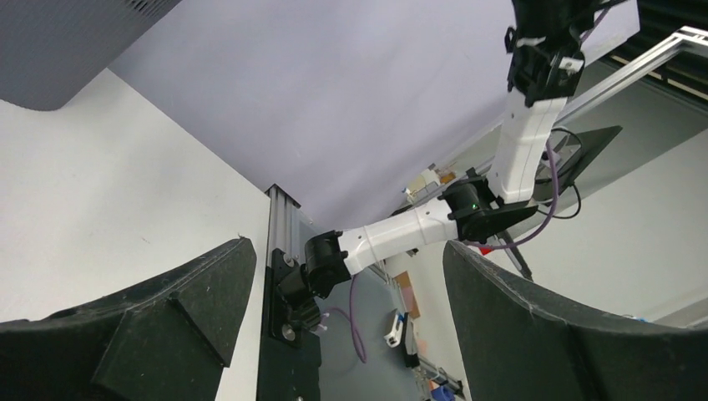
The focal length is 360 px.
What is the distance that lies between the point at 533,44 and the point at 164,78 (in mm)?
642

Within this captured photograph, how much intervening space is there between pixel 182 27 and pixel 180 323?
2.353 feet

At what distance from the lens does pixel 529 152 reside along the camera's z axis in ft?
1.664

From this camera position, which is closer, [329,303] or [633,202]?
[329,303]

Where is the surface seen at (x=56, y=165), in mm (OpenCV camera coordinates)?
(-369, -47, 436)

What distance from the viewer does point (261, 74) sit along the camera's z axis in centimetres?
72.6

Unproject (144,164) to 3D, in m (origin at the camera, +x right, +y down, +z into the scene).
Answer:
(-0.335, -0.063, 0.563)

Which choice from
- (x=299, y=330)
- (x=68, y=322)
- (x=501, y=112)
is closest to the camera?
(x=68, y=322)

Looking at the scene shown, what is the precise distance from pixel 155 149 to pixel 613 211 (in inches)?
105.56

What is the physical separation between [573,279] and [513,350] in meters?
2.601

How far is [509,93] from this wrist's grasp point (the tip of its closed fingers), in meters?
0.423

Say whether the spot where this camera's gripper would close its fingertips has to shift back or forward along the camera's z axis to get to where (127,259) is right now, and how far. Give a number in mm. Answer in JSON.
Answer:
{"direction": "forward", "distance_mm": 294}

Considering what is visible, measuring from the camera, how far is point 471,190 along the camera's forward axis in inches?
22.90

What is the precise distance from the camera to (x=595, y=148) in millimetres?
757

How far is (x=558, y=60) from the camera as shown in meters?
0.399

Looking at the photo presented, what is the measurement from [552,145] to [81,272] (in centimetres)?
94.6

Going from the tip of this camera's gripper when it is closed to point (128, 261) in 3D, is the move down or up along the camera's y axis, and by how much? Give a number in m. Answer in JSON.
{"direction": "down", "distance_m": 0.054}

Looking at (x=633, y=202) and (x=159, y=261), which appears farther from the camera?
(x=633, y=202)

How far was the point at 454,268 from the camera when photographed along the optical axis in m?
0.129

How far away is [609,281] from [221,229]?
7.758 feet

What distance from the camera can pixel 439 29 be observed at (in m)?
0.741

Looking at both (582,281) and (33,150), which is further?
(582,281)

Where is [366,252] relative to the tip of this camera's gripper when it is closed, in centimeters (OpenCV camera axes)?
(1.6, 6.2, 44.2)

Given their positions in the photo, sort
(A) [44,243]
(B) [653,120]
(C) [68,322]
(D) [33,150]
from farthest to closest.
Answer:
(B) [653,120], (D) [33,150], (A) [44,243], (C) [68,322]

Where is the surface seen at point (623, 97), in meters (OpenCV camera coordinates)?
(2.110, -0.857, 2.860)

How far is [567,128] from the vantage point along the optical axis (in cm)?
84.0

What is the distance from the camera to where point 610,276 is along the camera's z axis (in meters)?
2.171
